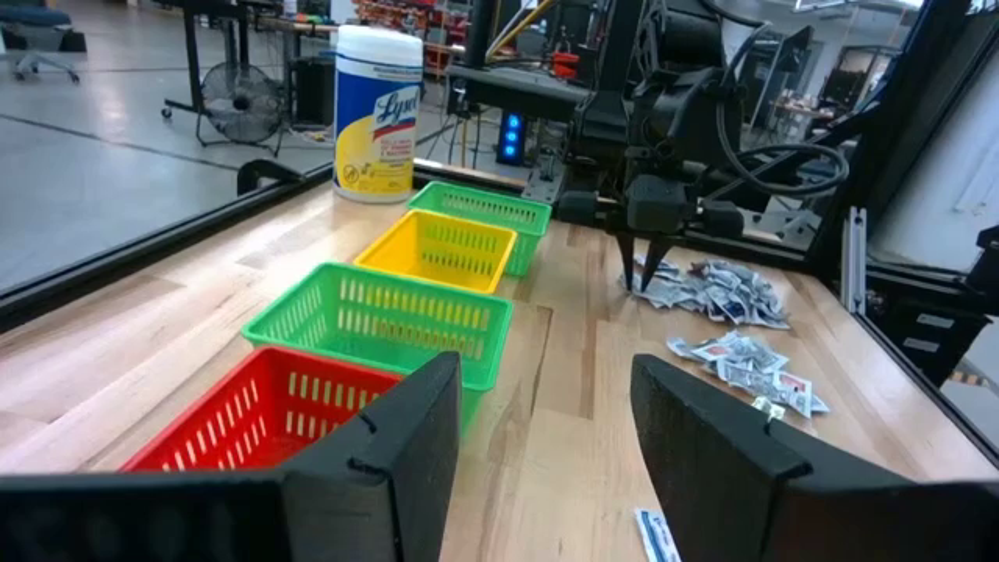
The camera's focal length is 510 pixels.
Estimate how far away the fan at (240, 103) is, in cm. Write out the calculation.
Real size ≈ 50.5 cm
Edges: (203, 103), (281, 103)
Size in pixels = 281 - 203 = 78 px
Distance = focal length × real size / size in pixels = 510 × 50.5 / 78 = 330.2 cm
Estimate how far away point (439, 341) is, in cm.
37.2
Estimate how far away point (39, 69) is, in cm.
360.8
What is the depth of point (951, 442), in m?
0.36
